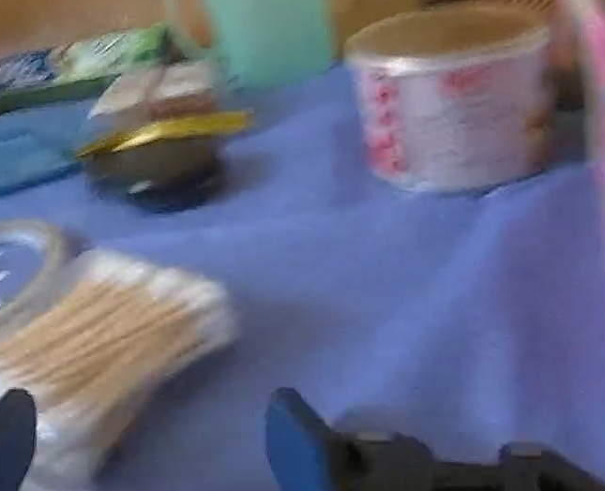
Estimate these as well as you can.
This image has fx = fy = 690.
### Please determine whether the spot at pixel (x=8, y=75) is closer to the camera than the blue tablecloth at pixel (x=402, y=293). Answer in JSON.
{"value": false}

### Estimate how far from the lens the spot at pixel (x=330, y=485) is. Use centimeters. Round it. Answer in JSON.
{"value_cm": 9}

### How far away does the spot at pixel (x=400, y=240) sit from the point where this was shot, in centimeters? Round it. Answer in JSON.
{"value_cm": 26}

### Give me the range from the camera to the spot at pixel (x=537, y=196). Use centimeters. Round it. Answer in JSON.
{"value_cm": 26}

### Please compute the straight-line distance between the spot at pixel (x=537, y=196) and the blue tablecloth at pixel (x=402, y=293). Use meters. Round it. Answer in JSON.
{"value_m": 0.07}

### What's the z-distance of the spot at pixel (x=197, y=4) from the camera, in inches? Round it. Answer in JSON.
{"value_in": 18}

